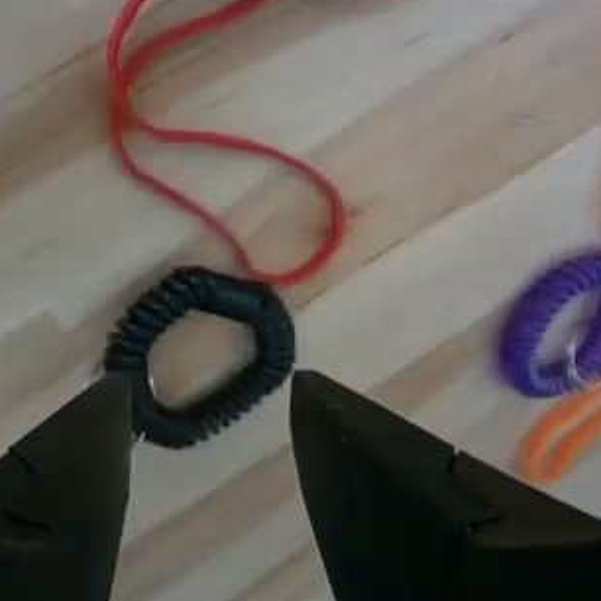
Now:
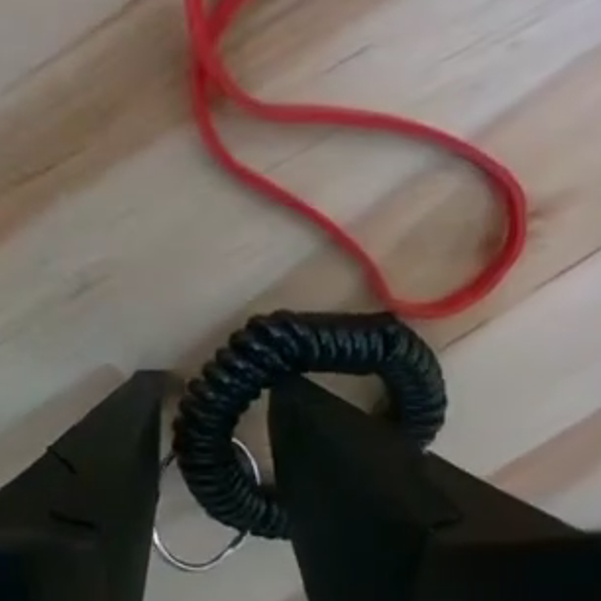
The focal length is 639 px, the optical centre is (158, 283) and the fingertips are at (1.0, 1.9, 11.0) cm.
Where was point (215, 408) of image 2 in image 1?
[136, 338]
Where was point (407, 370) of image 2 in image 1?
[272, 324]
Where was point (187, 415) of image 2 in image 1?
[115, 343]
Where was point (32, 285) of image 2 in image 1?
out of view
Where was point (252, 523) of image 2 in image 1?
[155, 429]
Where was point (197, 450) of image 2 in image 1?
[122, 369]
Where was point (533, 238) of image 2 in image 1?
[352, 230]
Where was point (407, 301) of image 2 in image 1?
[265, 272]
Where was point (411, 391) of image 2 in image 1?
[273, 342]
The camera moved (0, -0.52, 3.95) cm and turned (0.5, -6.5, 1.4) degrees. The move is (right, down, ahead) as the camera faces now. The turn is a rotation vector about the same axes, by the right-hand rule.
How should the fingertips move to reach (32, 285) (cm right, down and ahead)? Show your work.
In image 1: out of view, so can't triangulate
Estimated depth ≈ 9.2 cm
Right of the camera = (x - centre x) × depth / focal length = (32 - 158) × 9.2 / 639 = -1.8 cm
Down from the camera = (y - centre y) × depth / focal length = (285 - 283) × 9.2 / 639 = 0.0 cm
From the fingertips = (right, down, depth) - fingertips = (-1.8, 0.0, 9.2) - (1.0, 1.9, 11.0) = (-2.8, -1.9, -1.8) cm
Would closing now pinch that exact spot? no
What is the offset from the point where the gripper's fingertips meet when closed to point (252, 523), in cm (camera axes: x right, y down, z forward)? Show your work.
In image 1: (155, 429)
Lens distortion: small
Corrected for the turn = (155, 429) rotated by (-0.5, 6.5, -1.4) degrees = (232, 435)
Disparity in y = 435 - 523 = -88 px
Pixels from centre = 435 - 283 = 152 px
Depth = (focal length × move down - pixels from centre × move ahead) / disparity = (639 × (-0.52) - 152 × 3.95) / (-88) = (-332.28 - 600.4) / (-88) = -932.68 / (-88) = 10.6 cm
Right of the camera = (x - centre x) × depth / focal length = (252 - 158) × 10.6 / 639 = 1.6 cm
Down from the camera = (y - centre y) × depth / focal length = (523 - 283) × 10.6 / 639 = 4.0 cm
From the fingertips = (right, down, depth) - fingertips = (1.6, 4.0, 10.6) - (1.0, 1.9, 11.0) = (0.6, 2.1, -0.4) cm
Would closing now pinch that exact spot? no
